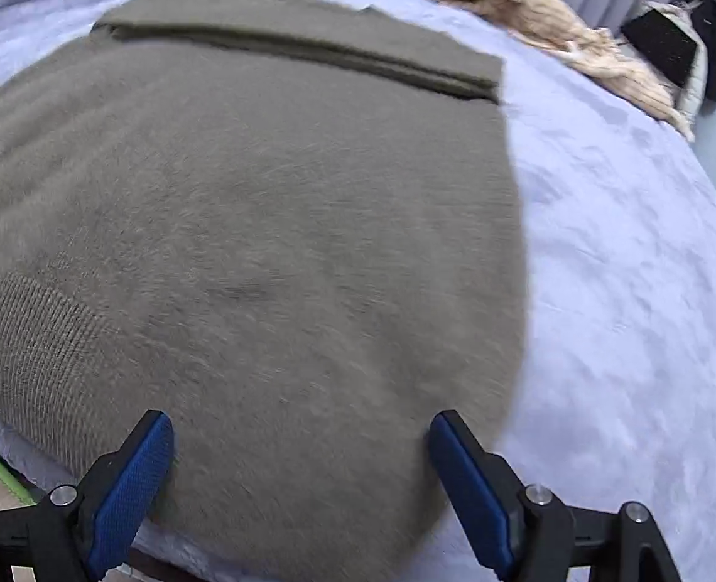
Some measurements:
Give the depth of the spot at pixel (263, 569) relative to the camera. No need to be exact. Spell it out.
Ten centimetres.
Which is the more distant of the spot at pixel (232, 267) and the spot at pixel (340, 166)?
The spot at pixel (340, 166).
which of the spot at pixel (195, 242) and the spot at pixel (510, 269) does the camera see from farther away
The spot at pixel (510, 269).
Where along the depth axis is the spot at pixel (568, 389), counting from the camera? No need to be exact. Spell it out.
Fifteen centimetres.
Depth reading at the spot at pixel (113, 185)? No need to be exact. Spell it out.
Fifteen centimetres.
